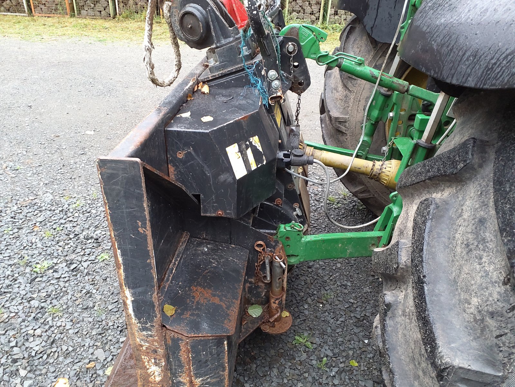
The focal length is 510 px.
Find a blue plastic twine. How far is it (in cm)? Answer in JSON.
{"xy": [253, 74], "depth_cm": 174.6}
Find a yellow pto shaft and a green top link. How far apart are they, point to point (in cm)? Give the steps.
Yellow pto shaft: pixel (359, 166), depth ≈ 205.9 cm
Green top link: pixel (350, 61), depth ≈ 208.5 cm
Difference in the image plane ≈ 43.3 cm
Depth difference = 208.5 - 205.9 = 2.6 cm
Distance = √(difference in the image plane² + depth difference²) = √(43.3² + 2.6²) = 43.4 cm
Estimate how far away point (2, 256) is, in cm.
238.5
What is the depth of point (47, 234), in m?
2.55
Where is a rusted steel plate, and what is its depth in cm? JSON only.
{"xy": [206, 289], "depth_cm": 157.0}
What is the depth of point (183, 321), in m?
1.49
